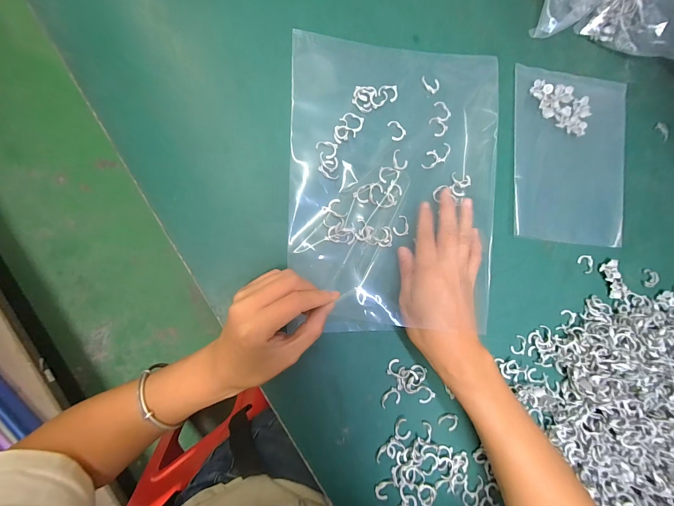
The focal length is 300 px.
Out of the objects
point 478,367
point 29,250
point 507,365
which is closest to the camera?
point 478,367

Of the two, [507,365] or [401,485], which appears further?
[507,365]

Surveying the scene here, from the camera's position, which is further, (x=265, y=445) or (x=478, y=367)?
(x=265, y=445)

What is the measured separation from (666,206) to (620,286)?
0.136 meters

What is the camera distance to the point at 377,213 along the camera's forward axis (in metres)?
0.306

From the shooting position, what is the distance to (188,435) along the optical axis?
0.897 metres

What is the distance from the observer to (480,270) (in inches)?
11.24

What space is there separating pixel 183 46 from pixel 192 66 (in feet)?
0.062

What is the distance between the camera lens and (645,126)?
371mm

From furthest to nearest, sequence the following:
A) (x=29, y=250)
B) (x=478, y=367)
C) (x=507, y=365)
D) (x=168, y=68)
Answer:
(x=29, y=250), (x=507, y=365), (x=168, y=68), (x=478, y=367)

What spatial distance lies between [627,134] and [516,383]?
33.2cm

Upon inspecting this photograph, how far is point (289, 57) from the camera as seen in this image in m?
0.295

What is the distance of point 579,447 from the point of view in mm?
318

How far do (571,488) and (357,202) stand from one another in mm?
298

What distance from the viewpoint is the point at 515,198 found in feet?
1.087

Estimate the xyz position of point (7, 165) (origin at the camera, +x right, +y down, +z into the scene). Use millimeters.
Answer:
(-947, -251, 849)

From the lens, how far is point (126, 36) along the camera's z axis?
26.9 cm

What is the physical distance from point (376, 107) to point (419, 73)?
6.5cm

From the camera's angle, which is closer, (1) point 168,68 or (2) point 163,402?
(2) point 163,402

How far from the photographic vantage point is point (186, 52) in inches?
11.25

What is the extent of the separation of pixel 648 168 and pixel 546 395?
31.0 centimetres

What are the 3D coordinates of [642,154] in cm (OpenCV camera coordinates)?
(38.3, -12.3, 37.0)

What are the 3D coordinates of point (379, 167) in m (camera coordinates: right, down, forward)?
(0.044, -0.089, 0.307)
